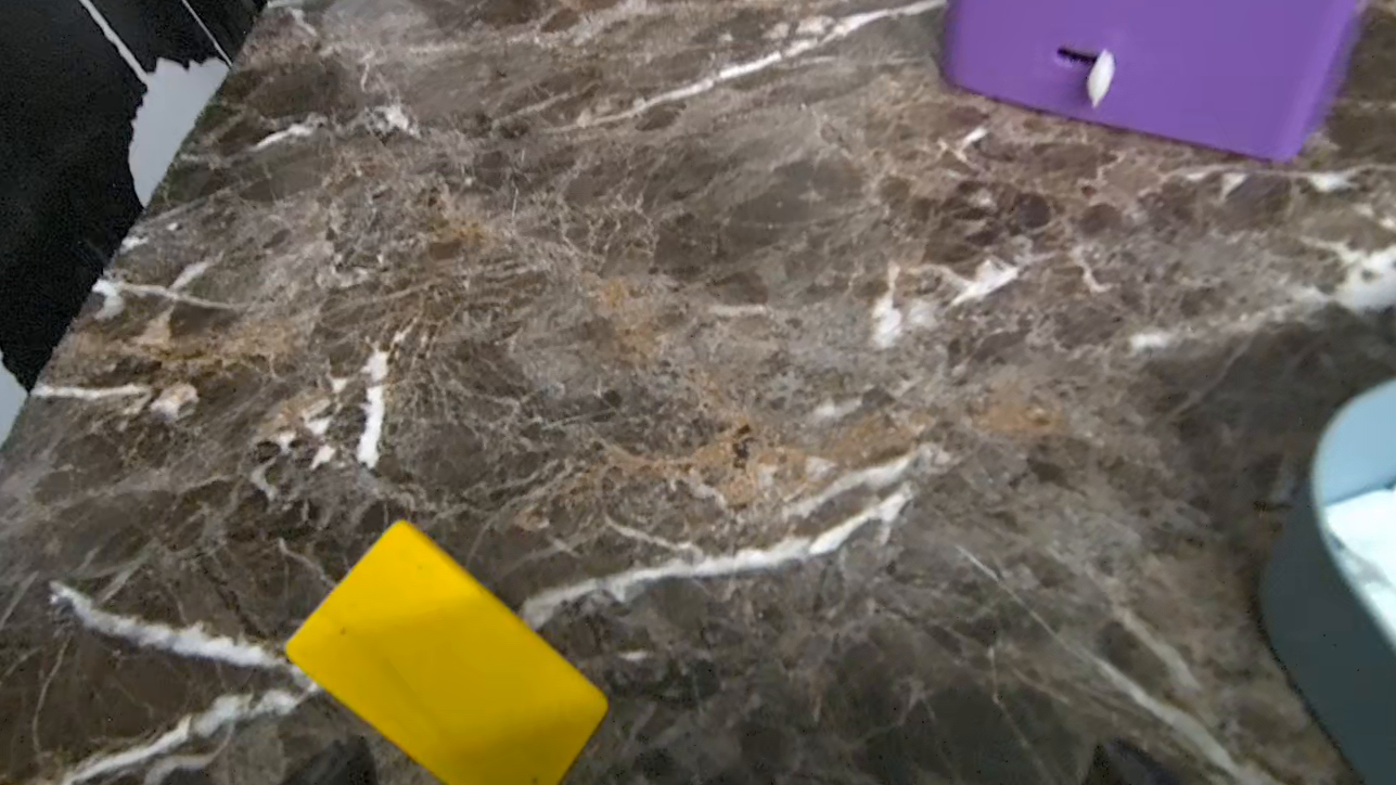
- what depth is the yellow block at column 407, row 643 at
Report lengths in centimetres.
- approx. 14 cm
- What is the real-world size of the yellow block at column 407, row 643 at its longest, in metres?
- approx. 0.06 m
